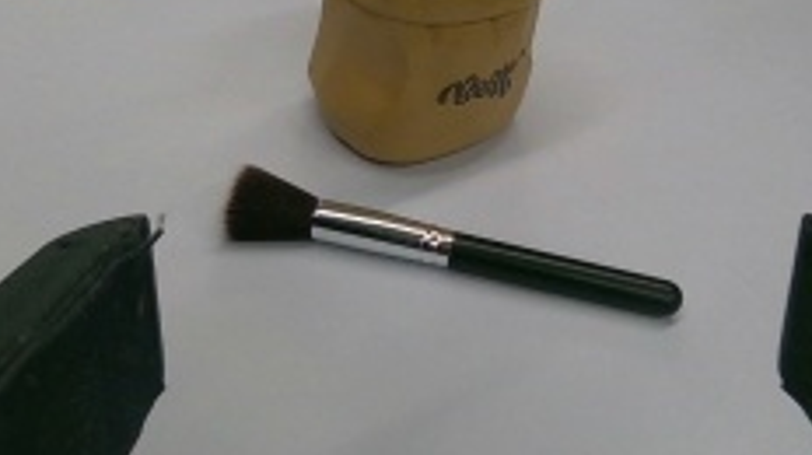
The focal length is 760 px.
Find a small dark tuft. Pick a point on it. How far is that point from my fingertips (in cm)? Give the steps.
Where the fingertips would meet: pixel (458, 260), depth ~ 11.4 cm
Small dark tuft: pixel (271, 208), depth ~ 24.6 cm
Forward = object depth - fingertip depth = 24.6 - 11.4 = 13.2 cm
Right of the fingertips ~ -4.9 cm
Down from the fingertips ~ -0.8 cm
Distance = sqrt(forward**2 + right**2 + down**2) = sqrt(13.2**2 + (-4.9)**2 + (-0.8)**2) = 14.1 cm
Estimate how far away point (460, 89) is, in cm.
26.3
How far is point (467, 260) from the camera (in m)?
0.243
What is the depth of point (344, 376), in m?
0.216
